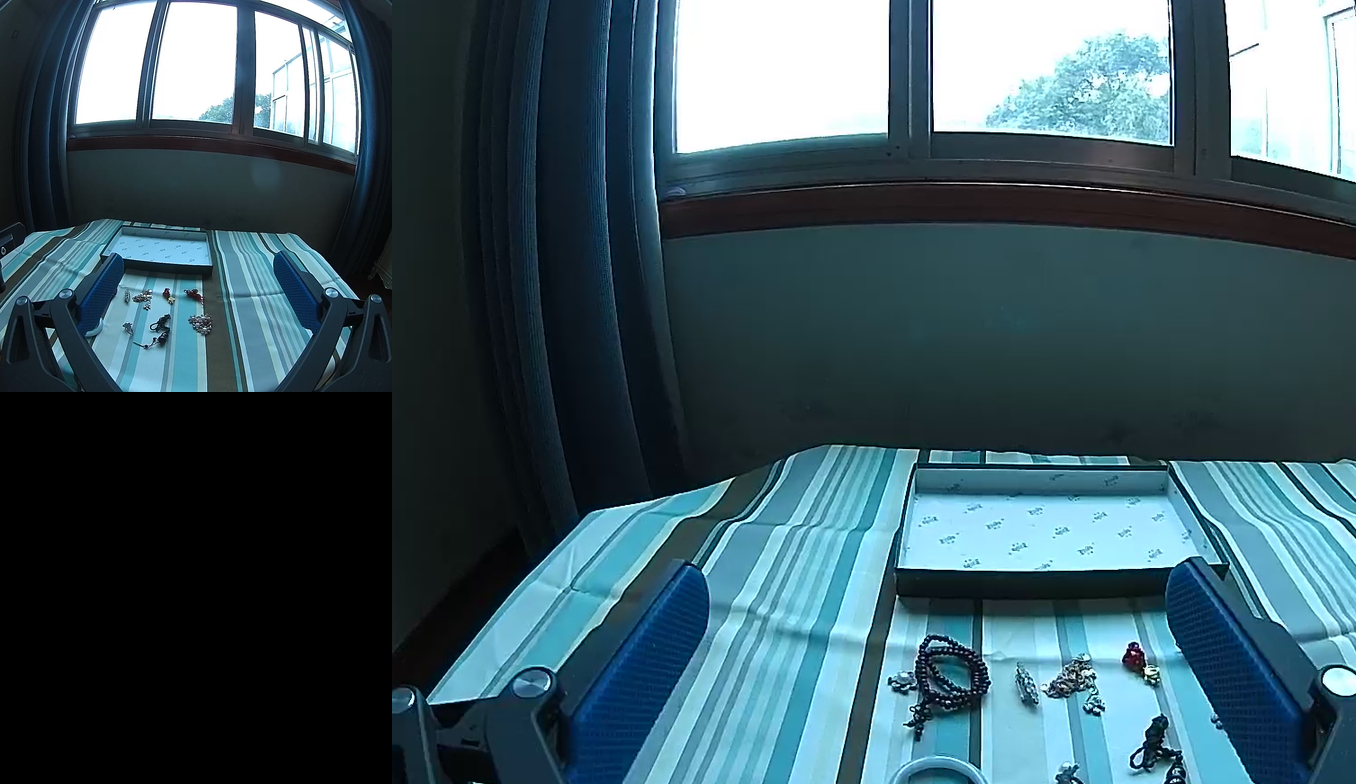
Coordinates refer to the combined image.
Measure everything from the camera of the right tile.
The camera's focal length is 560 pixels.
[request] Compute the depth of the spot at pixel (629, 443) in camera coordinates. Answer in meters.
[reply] 0.917 m
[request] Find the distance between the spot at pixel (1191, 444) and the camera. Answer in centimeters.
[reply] 95.4 cm
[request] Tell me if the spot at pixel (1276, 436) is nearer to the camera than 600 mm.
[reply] no
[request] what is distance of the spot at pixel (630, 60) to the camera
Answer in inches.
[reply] 30.7 in
